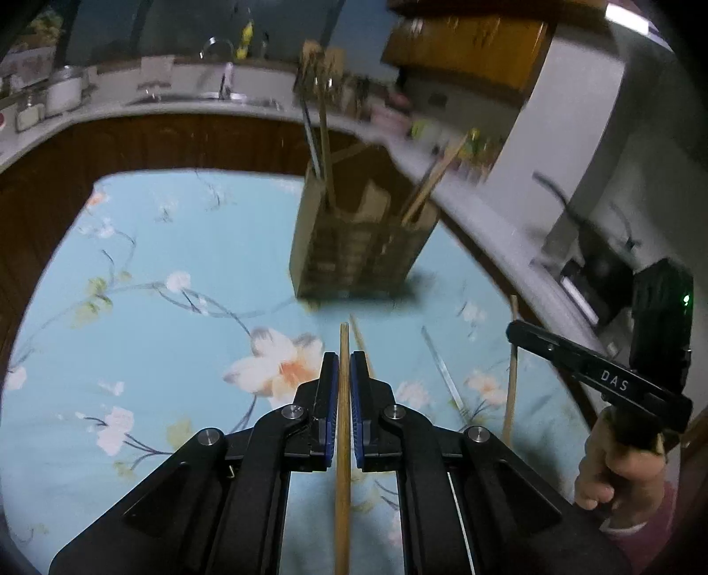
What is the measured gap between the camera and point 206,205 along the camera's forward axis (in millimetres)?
403

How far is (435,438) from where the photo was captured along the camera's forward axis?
0.217ft

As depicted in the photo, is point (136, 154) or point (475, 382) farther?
point (136, 154)

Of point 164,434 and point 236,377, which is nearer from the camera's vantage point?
point 164,434

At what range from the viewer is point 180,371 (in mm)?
208

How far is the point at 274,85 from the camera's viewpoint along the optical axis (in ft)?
4.19

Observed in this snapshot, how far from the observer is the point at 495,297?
0.48m

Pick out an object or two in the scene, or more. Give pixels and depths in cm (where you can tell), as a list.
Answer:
- worktop [146, 248]: 29.4 cm
- chopstick [343, 442]
- slatted utensil holder [361, 246]: 29.3 cm

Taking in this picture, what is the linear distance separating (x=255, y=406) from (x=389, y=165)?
0.967 ft

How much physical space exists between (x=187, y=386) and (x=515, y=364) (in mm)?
286

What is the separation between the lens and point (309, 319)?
30.3 cm

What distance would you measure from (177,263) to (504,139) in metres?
1.36

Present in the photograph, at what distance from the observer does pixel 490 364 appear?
338 millimetres

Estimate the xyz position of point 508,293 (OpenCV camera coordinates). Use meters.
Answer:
(0.362, 0.005, 0.510)

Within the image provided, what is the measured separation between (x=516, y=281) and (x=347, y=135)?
1.05 meters

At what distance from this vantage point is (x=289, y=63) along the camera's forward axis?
49.53 inches

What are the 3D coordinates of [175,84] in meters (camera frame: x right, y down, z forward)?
(-0.988, -1.227, 1.045)

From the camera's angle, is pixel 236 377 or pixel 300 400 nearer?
pixel 300 400
